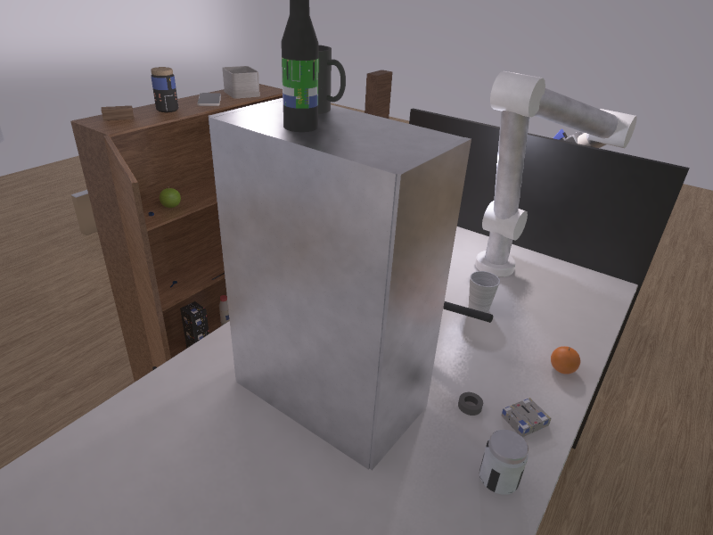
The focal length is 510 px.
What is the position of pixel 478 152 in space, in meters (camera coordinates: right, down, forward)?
(0.446, -0.419, 1.878)

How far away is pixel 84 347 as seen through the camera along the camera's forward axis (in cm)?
257.3

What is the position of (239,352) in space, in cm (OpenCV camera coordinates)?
(-27.4, 19.9, 120.1)

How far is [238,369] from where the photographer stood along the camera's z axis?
4.056 feet

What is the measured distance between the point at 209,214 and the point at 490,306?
118.6 centimetres

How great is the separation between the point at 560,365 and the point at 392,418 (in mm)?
522

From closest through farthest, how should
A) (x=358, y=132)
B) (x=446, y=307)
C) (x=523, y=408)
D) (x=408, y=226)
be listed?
(x=408, y=226) < (x=358, y=132) < (x=523, y=408) < (x=446, y=307)

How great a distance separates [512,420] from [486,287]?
421 millimetres

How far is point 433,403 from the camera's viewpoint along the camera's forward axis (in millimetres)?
1239

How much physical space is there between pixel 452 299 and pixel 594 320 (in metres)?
0.430

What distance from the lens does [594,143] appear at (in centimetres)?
169.1

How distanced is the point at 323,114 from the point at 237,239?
29.6 cm

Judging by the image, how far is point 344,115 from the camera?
97.7 centimetres

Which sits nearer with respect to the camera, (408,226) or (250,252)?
(408,226)

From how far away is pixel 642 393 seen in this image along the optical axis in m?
2.478

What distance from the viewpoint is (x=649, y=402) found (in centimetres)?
243.0

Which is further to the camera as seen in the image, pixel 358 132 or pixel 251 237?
pixel 251 237

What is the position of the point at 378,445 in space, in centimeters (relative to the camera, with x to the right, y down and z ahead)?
(4.5, 36.3, 104.8)

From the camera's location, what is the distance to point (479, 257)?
178.4 centimetres

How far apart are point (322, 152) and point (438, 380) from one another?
73.8 centimetres

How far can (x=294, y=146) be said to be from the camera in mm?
827

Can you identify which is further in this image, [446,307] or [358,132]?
[446,307]

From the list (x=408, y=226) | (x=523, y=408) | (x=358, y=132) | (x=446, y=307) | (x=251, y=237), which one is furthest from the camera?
(x=446, y=307)
